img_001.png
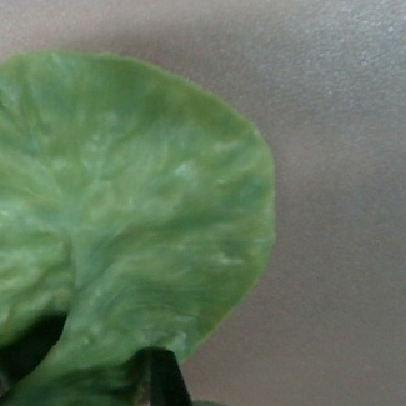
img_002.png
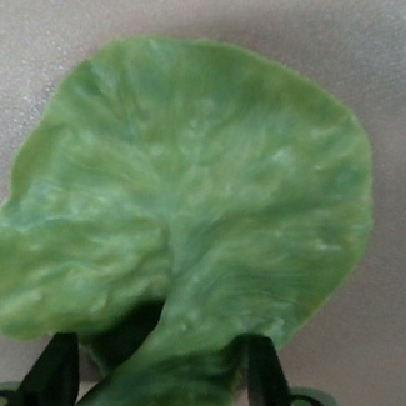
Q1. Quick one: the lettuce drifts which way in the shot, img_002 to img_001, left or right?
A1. left

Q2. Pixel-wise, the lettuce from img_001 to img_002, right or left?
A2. right

